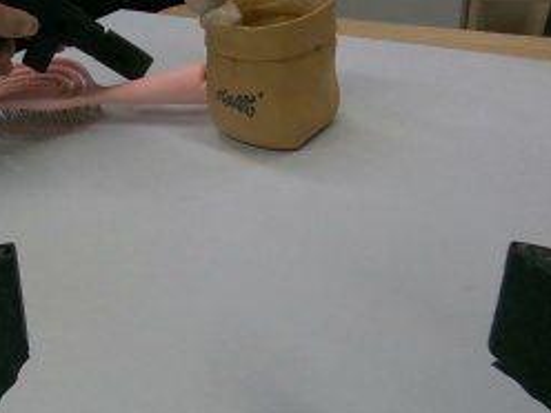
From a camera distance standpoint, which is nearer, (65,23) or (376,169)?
(376,169)

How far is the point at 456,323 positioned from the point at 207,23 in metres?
0.20

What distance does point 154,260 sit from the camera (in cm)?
23.5

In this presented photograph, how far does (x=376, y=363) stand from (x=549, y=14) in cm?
198.9

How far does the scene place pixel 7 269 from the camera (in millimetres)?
78

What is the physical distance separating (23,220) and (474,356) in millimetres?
247

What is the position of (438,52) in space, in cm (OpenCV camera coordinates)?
(12.4, -11.9, 39.7)

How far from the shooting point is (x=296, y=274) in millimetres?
217

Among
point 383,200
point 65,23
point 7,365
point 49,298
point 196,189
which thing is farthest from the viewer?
point 65,23

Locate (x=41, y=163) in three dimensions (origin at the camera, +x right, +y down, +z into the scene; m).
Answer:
(-0.170, -0.032, 0.334)

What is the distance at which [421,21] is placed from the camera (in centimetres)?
147.0

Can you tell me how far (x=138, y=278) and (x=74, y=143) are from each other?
17.5cm

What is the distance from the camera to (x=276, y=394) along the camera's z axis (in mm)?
170

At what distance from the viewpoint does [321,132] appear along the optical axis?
1.044ft

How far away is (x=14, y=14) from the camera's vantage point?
29.2 cm

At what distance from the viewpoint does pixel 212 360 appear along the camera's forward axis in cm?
18.4

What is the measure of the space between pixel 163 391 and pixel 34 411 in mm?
51

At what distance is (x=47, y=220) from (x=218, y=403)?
168 millimetres

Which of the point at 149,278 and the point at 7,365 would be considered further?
the point at 149,278

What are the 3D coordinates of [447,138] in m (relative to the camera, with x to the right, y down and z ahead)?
(0.098, -0.039, 0.295)

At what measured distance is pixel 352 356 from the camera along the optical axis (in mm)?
180

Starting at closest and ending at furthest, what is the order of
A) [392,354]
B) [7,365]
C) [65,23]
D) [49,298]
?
[7,365] → [392,354] → [49,298] → [65,23]

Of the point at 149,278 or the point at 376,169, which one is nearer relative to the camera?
the point at 149,278
